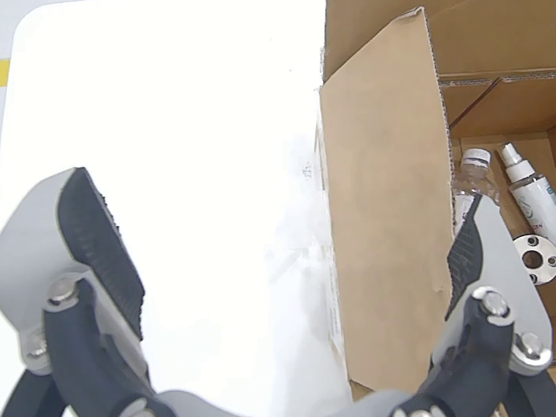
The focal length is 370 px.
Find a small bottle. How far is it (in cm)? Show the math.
Pixel: (543, 211)
Edges: (520, 209), (553, 190)
Size in the image = sqrt((553 - 520)^2 + (209 - 190)^2) = 38 px
Physical size: about 4.0 cm
Depth = focal length * physical size / size in the image = 370 * 4.0 / 38 = 38.9 cm
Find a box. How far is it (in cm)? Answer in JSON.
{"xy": [533, 40], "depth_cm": 28.3}
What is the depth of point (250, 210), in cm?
45.9
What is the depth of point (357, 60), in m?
0.27
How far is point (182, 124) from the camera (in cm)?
48.0
